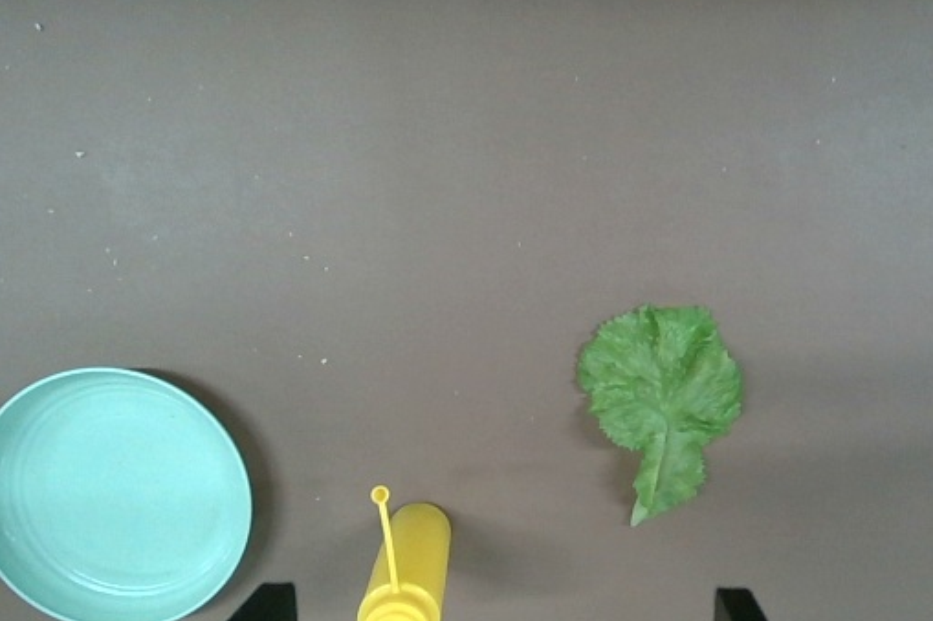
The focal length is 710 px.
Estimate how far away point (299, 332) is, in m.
0.52
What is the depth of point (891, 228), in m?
0.53
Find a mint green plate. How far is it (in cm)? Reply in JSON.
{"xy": [109, 488], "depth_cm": 52.7}
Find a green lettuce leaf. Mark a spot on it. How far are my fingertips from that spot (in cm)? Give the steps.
Where the fingertips would meet: at (513, 603), depth ≈ 16.4 cm
Green lettuce leaf: at (658, 374), depth ≈ 53.2 cm
Ahead = object depth - fingertip depth = 53.2 - 16.4 = 36.8 cm
Right of the fingertips ≈ 8.5 cm
Down from the fingertips ≈ -3.8 cm
Distance = sqrt(ahead^2 + right^2 + down^2) = sqrt(36.8^2 + 8.5^2 + (-3.8)^2) = 38.0 cm
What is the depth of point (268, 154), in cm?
50.5
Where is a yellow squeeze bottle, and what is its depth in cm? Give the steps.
Location: (398, 618)
Edges: (371, 576), (444, 584)
Size in the image = sqrt((444 - 371)^2 + (584 - 576)^2) = 73 px
Real size ≈ 4.4 cm
Distance from the camera = focal length * real size / size in the image = 710 * 4.4 / 73 = 42.8 cm
